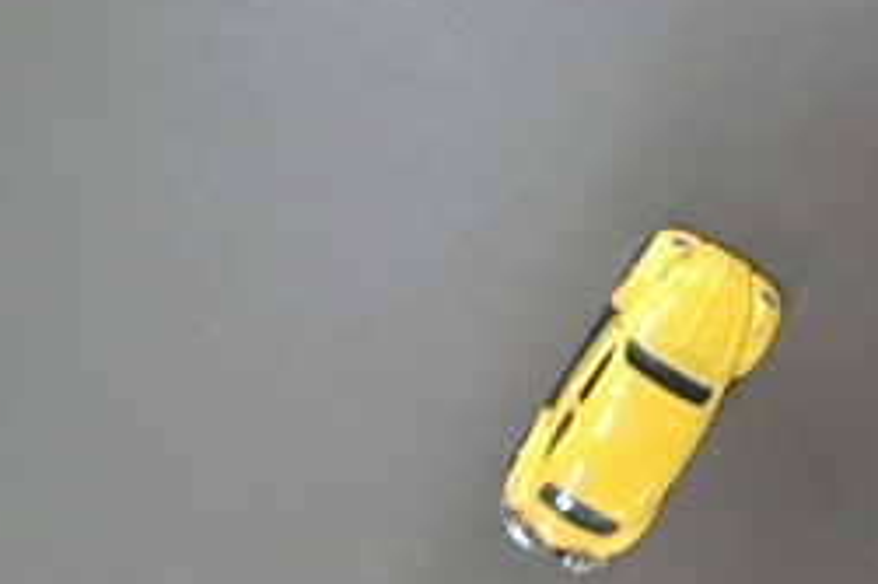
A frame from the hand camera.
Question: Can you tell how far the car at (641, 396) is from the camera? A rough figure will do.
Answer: Around 40 centimeters.

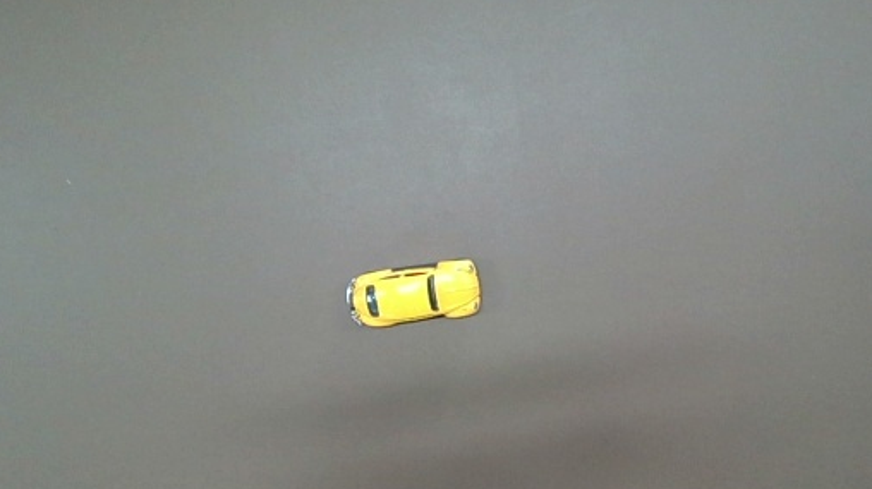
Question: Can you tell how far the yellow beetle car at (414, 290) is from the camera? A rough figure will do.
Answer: Around 54 centimeters.

